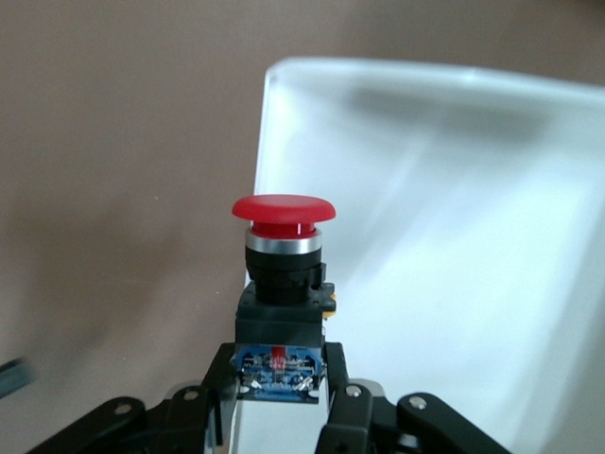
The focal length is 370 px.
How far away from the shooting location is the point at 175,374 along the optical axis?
0.385 meters

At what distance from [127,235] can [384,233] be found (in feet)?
0.769

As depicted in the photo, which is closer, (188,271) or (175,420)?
(175,420)

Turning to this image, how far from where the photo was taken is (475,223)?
1.031ft

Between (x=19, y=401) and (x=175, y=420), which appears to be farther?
(x=19, y=401)

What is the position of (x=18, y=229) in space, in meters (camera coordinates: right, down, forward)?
(-0.260, 0.001, 0.329)

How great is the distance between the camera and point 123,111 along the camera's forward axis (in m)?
0.311

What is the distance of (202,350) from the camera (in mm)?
380

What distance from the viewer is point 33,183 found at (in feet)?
1.047

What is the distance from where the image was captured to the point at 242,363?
0.140 meters

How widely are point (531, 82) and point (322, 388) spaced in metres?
0.325

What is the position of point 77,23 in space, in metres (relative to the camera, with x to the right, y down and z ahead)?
(-0.182, -0.164, 0.289)

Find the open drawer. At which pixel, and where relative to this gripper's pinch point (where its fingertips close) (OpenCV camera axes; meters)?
(454, 237), offset (0.140, -0.052, 0.152)

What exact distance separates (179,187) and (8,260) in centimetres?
17.4

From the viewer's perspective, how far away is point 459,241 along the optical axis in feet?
1.039

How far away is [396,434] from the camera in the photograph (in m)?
0.103

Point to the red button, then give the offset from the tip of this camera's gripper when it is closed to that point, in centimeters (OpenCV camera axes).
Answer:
(284,249), offset (0.3, -5.2, -3.1)

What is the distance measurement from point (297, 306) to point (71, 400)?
38.1 centimetres

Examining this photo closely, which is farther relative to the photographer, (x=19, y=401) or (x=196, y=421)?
(x=19, y=401)
